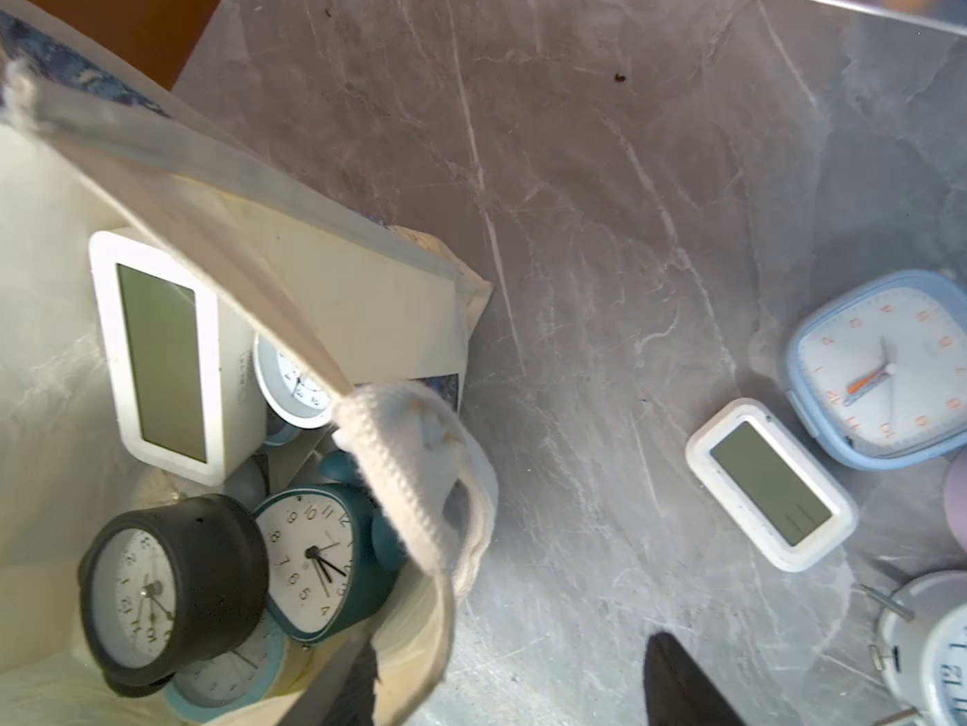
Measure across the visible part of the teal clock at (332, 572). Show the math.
Actual size ~ 9.0 cm
Opposite edges: (284, 491), (360, 620)
Size in the image = sqrt((360 - 284)**2 + (620 - 491)**2) = 150 px
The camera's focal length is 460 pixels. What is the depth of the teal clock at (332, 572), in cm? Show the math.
Distance = focal length * actual size / size in the image = 460 * 9.0 / 150 = 27.6 cm
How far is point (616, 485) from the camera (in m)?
0.316
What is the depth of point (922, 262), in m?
0.289
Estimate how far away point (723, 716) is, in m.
0.070
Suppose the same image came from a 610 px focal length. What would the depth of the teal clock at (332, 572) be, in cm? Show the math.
Distance = focal length * actual size / size in the image = 610 * 9.0 / 150 = 36.6 cm
